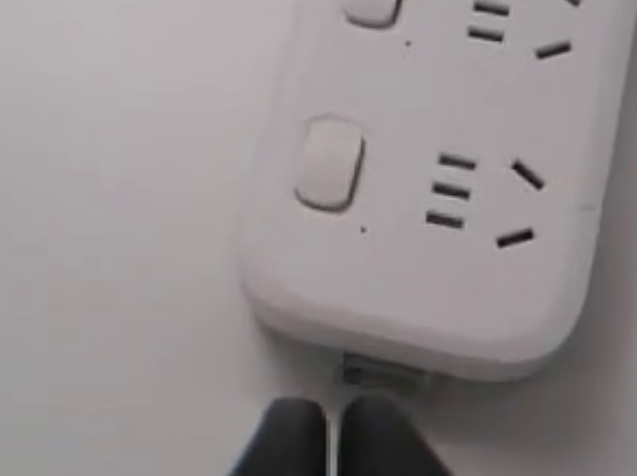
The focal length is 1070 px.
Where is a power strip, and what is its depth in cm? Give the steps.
Location: (425, 209)
Endpoints: (296, 17), (623, 78)
Apparent size = √((623 − 296)² + (78 − 17)²) = 333 px
Physical size ≈ 6.8 cm
Depth = focal length × physical size / apparent size = 1070 × 6.8 / 333 = 21.8 cm
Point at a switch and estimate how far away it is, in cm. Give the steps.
Location: (333, 144)
Endpoints: (318, 206), (340, 120)
Apparent size = √((340 − 318)² + (206 − 120)²) = 89 px
Physical size ≈ 1.8 cm
Depth = focal length × physical size / apparent size = 1070 × 1.8 / 89 = 21.6 cm
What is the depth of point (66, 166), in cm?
24.4
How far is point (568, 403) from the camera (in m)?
0.23
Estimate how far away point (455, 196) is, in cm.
20.9
